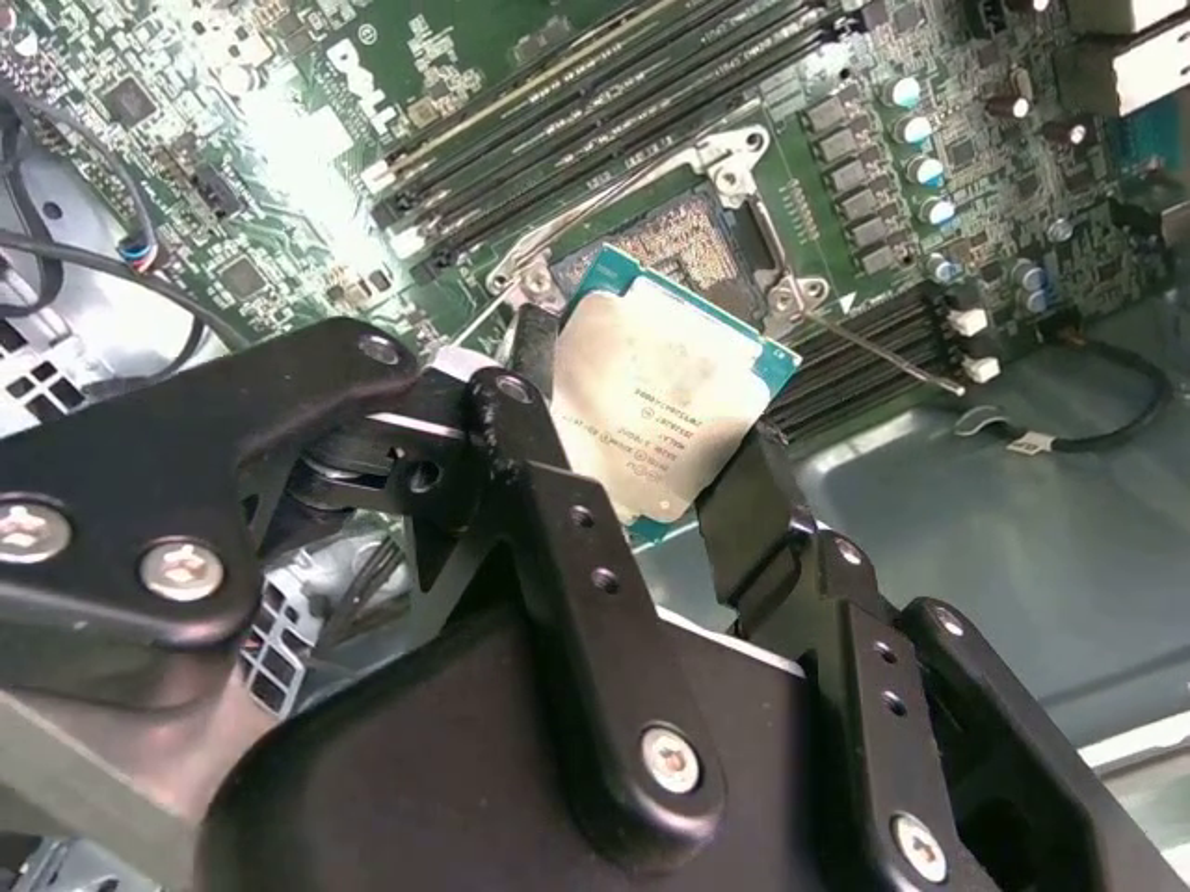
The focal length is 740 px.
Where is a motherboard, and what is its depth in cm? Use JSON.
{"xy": [415, 168], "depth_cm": 23.3}
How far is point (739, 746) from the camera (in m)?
0.08
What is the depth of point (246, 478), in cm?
7.7
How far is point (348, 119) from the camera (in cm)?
22.8
